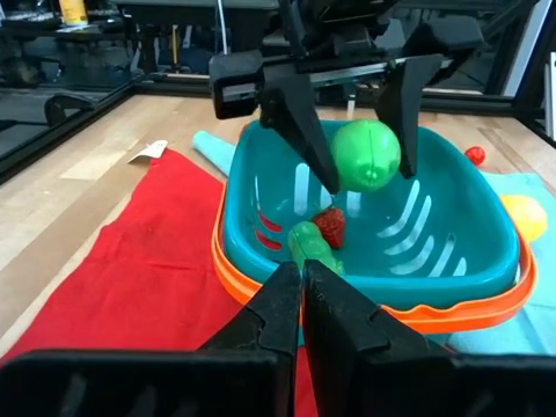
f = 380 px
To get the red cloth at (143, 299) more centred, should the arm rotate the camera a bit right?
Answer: No
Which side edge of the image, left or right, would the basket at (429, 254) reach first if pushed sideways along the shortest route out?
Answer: Right
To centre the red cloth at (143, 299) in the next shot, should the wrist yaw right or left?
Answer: Left
